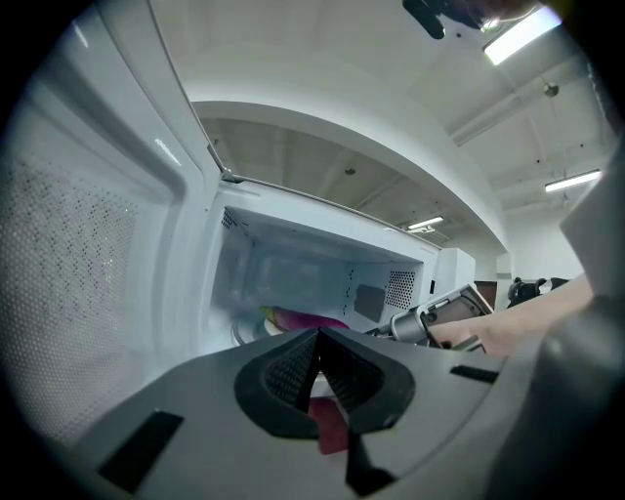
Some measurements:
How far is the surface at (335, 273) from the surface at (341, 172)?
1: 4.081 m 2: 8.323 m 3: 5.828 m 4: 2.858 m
4: 2.858 m

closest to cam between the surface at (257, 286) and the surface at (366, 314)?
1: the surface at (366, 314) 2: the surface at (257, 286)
1: the surface at (366, 314)

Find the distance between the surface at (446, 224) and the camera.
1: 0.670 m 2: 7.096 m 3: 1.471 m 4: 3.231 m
4: 3.231 m

